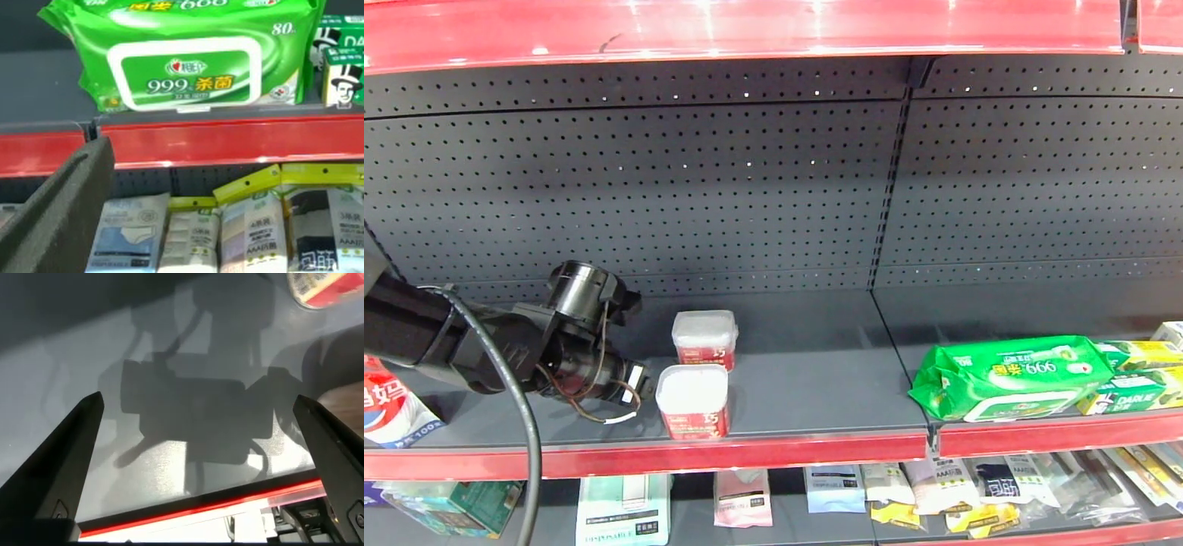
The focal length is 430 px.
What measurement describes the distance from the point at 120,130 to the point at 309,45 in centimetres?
17.8

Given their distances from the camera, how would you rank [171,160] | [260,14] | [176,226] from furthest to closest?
[176,226] > [171,160] > [260,14]

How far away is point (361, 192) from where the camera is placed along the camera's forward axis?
77.1 centimetres

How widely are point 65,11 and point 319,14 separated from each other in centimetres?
19.1

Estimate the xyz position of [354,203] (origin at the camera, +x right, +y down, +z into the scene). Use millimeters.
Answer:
(312, 120, 739)

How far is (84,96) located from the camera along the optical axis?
0.442 meters

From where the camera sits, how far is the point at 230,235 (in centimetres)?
75.9

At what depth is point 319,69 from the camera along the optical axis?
1.316 feet

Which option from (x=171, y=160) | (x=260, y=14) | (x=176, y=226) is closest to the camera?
(x=260, y=14)

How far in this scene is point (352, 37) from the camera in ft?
1.315

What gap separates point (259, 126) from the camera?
0.385 metres

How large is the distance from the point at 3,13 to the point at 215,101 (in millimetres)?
378

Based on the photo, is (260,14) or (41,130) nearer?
(260,14)

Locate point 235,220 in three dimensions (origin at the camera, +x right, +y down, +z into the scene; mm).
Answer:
(99, 152, 770)

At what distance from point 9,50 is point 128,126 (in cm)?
21.9

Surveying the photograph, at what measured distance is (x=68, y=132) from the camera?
1.333 ft

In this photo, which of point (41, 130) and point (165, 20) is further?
point (41, 130)

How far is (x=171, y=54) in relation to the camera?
1.092 ft

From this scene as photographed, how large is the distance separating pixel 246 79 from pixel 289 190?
46.7cm

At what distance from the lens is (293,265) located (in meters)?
0.666

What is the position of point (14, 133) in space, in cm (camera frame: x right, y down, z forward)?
(-14.8, -0.2, 41.4)

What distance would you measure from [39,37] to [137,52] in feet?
0.864
